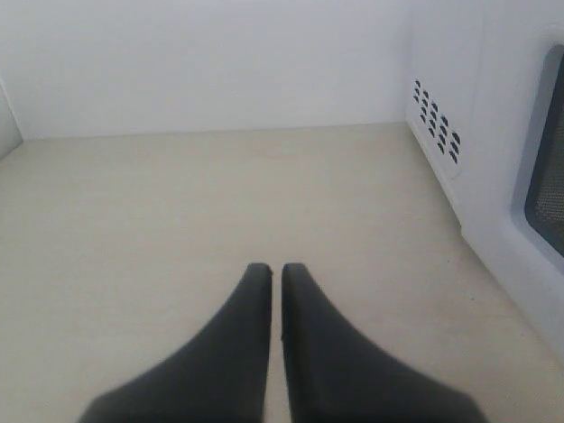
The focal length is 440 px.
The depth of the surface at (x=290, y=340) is 9cm.
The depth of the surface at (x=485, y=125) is 37cm.
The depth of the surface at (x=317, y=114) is 65cm.
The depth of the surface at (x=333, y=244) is 44cm.
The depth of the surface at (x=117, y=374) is 33cm.
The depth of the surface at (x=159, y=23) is 58cm.
